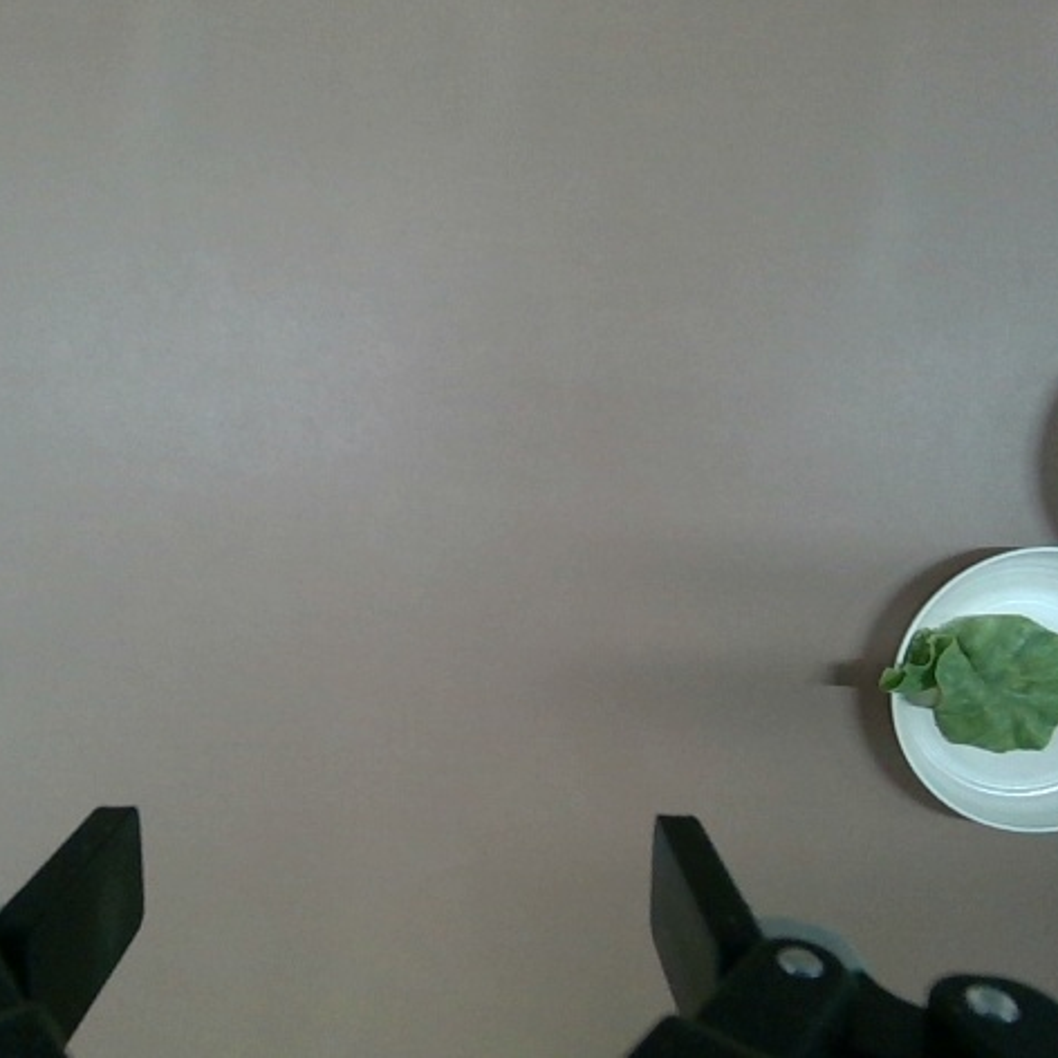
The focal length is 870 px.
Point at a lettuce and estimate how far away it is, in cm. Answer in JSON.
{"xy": [989, 682], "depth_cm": 59.2}
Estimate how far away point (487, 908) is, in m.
0.643
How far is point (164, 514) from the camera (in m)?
0.632
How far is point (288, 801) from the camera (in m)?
0.645
